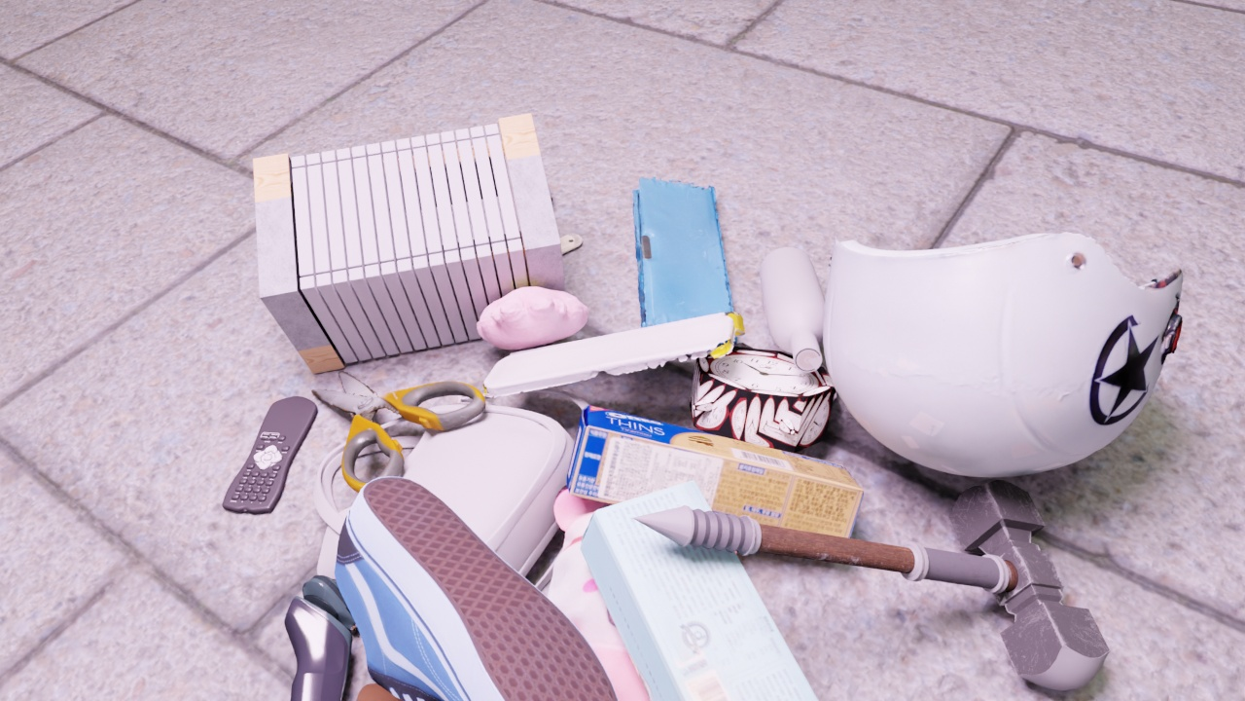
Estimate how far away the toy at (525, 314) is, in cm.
77.6
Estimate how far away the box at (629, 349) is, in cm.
74.6
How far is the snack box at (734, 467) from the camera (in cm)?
65.1
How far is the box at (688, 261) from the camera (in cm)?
88.6
